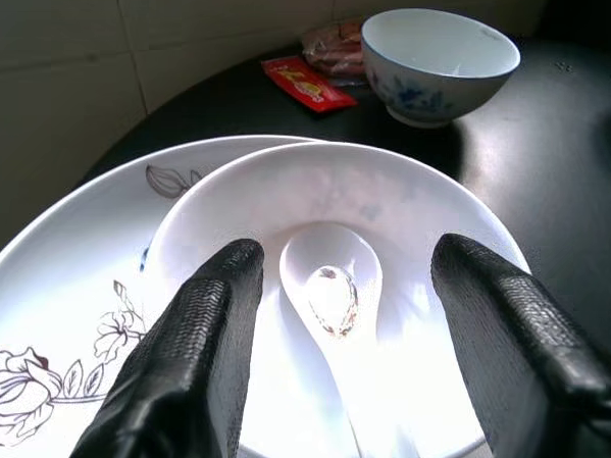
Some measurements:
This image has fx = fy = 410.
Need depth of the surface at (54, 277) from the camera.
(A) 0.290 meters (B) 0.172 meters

B

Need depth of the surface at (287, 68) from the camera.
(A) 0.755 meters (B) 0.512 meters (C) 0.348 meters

C

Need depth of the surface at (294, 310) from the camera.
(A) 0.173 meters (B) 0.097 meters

A

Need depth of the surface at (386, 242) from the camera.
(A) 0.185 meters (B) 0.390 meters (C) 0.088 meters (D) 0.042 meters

A

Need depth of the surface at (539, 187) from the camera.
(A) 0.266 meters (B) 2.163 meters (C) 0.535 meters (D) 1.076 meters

A

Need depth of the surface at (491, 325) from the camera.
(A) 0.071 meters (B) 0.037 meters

A

